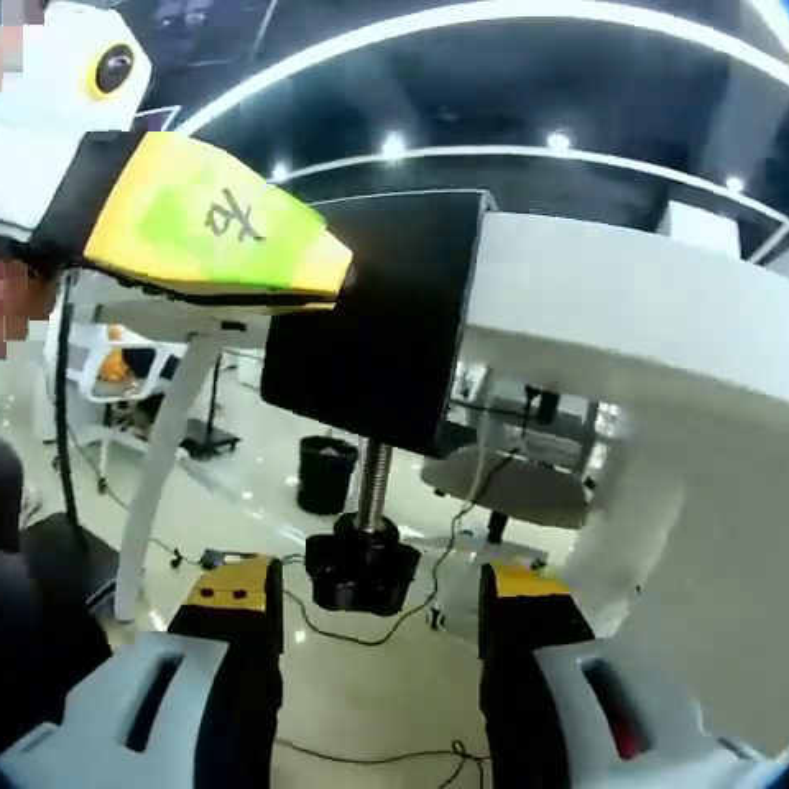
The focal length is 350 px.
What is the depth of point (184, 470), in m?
1.435
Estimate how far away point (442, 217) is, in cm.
6.1
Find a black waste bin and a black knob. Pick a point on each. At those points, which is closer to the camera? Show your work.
Black waste bin: at (326, 475), depth ≈ 137.5 cm
Black knob: at (365, 571), depth ≈ 9.7 cm
Comparison: 9.7 < 137.5
Closer to the camera: black knob
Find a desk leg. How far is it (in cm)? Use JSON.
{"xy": [158, 477], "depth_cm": 54.9}
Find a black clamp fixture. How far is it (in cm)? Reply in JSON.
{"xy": [380, 319], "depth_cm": 6.8}
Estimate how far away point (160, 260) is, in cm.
4.1
